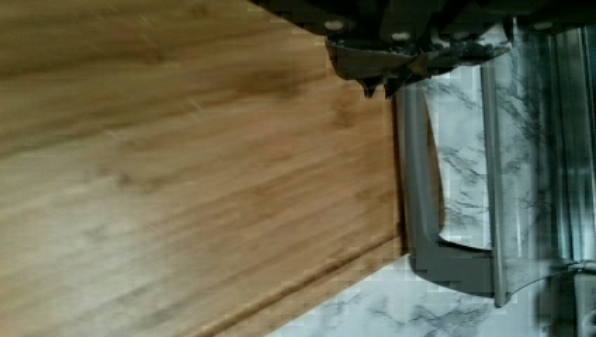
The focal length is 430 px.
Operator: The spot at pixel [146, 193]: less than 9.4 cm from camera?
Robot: no
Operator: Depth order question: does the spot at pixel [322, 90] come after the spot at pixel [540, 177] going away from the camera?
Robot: no
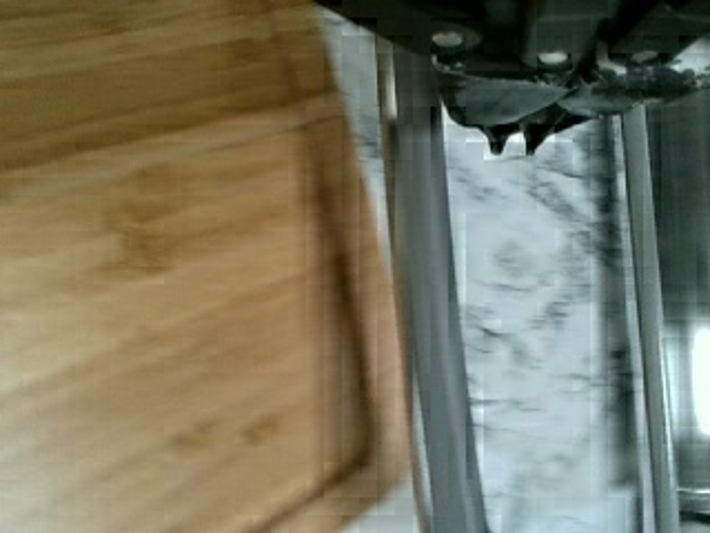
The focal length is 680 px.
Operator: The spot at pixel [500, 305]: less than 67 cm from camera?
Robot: yes
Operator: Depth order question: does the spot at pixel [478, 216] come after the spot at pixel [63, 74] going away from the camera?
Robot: yes
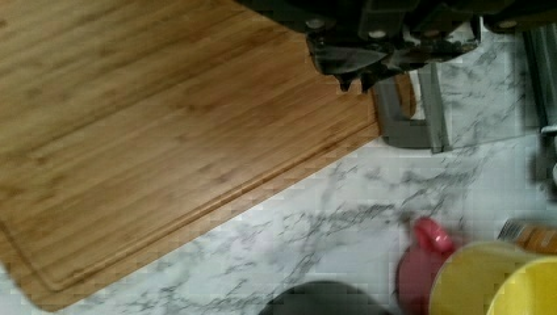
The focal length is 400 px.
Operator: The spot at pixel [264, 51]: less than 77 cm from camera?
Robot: yes
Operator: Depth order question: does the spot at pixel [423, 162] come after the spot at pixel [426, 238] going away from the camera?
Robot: yes
